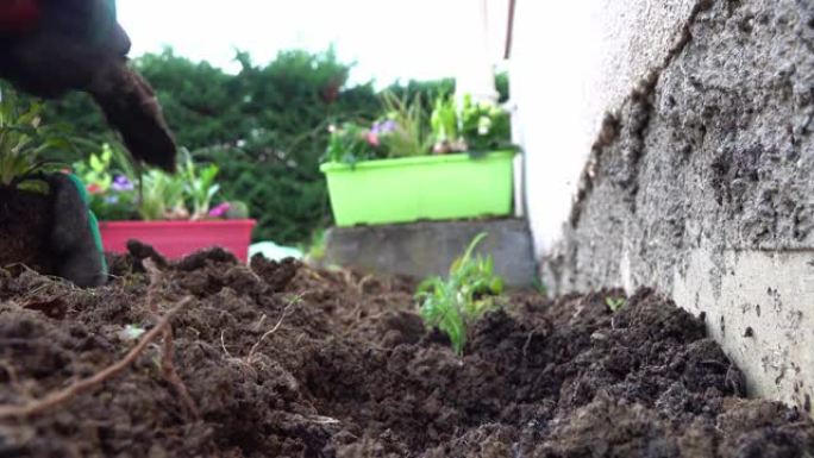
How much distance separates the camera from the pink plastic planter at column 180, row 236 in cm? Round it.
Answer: 332
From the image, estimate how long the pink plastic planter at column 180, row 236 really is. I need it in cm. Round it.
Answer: 40
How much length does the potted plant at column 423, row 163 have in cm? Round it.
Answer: 57
